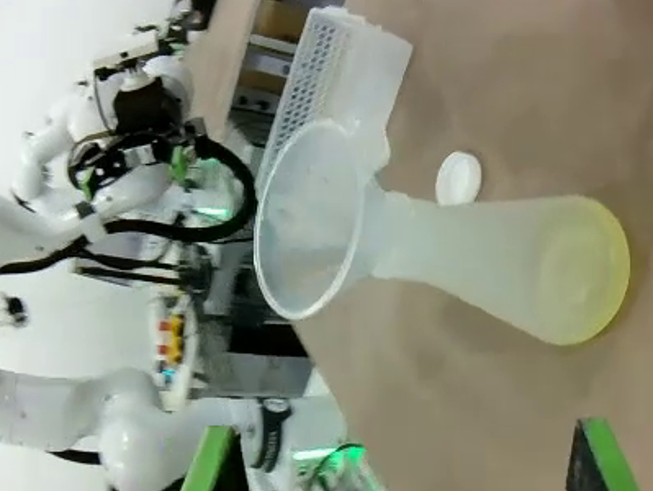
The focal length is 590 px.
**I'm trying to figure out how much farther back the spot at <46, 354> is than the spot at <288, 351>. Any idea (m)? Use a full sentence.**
The range offset of the spot at <46, 354> beyond the spot at <288, 351> is 0.48 m.

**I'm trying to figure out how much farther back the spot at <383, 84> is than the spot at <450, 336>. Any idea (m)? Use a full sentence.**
The range offset of the spot at <383, 84> beyond the spot at <450, 336> is 0.15 m.

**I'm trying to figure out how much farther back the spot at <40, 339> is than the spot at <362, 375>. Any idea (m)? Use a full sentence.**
The range offset of the spot at <40, 339> beyond the spot at <362, 375> is 2.53 m.

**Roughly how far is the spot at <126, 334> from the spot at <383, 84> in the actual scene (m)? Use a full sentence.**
Going straight from the spot at <126, 334> to the spot at <383, 84> covers 3.24 m.

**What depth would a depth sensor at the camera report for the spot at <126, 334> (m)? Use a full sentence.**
The spot at <126, 334> appears at a camera distance of 3.54 m.

